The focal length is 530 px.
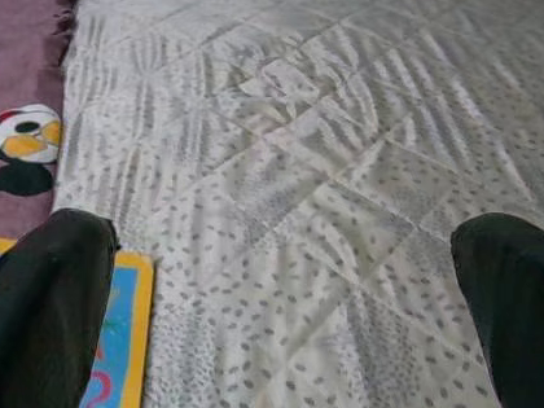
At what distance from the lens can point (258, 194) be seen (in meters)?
0.531

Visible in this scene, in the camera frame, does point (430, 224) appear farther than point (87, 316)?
Yes

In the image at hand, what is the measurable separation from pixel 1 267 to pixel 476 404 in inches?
15.87

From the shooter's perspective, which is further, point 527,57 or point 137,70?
point 527,57

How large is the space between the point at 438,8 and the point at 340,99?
311 mm

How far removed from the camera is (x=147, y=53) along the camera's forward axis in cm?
69.7

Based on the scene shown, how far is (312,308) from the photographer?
1.459 ft

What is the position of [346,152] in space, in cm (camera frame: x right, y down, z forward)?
(8.1, -5.7, 58.3)

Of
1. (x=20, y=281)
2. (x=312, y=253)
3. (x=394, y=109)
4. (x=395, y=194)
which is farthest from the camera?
(x=394, y=109)

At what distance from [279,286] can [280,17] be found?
1.572 ft

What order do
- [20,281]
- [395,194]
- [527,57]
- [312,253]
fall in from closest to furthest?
[20,281], [312,253], [395,194], [527,57]

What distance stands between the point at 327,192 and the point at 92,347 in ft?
1.502

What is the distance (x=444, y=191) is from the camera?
55.1 centimetres

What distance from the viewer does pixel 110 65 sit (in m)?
0.676

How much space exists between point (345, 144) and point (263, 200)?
0.127 meters

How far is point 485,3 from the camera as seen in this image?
0.859m

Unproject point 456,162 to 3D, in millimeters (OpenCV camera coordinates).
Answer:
(200, -45, 582)

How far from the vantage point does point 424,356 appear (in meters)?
0.422

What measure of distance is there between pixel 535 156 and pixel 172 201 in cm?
40.3

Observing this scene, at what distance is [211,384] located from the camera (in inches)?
15.58

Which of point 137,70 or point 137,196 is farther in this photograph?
point 137,70

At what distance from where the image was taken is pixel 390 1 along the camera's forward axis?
838 millimetres

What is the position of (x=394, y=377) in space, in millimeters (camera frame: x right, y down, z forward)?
(93, 132, 408)
